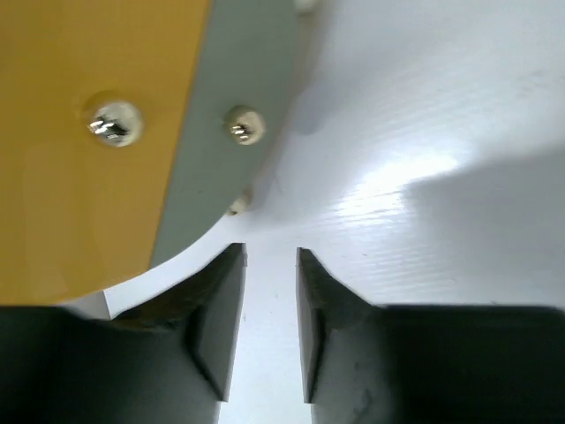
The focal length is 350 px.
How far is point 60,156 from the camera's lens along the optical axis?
152 mm

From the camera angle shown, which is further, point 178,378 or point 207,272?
point 207,272

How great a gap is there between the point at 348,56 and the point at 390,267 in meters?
0.136

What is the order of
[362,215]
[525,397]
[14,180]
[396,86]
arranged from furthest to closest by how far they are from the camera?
[362,215] > [396,86] > [14,180] > [525,397]

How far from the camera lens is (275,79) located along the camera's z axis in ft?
0.698

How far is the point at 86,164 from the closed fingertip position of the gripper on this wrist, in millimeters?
96

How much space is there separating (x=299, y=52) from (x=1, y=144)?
0.181m

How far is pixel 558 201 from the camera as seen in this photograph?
164mm

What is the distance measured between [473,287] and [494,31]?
133mm

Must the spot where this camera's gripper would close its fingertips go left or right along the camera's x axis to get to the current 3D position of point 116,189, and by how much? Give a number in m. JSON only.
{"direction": "left", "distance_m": 0.081}

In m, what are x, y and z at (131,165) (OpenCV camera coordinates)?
(-0.078, -0.026, 0.179)

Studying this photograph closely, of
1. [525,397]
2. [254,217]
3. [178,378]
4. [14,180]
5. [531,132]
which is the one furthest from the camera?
[254,217]

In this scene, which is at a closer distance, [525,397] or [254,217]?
[525,397]

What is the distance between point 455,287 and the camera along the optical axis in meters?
0.200

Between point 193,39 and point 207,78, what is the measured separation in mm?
20

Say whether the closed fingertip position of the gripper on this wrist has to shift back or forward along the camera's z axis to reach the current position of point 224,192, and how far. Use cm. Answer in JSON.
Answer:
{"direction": "forward", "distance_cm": 8.0}

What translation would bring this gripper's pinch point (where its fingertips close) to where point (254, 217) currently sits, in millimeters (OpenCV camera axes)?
(-17, -15, 142)

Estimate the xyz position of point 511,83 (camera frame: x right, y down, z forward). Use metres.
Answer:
(0.112, -0.064, 0.167)

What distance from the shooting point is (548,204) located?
6.54 inches

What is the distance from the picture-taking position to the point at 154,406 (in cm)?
6.0

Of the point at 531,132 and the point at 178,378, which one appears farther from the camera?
the point at 531,132

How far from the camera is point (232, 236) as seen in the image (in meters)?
0.312

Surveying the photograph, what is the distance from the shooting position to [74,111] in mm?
145

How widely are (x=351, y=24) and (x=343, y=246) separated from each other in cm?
14.2

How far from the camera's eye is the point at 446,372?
3.0 cm

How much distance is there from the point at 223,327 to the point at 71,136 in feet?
0.360

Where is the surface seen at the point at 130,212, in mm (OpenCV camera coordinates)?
(-86, -2, 195)
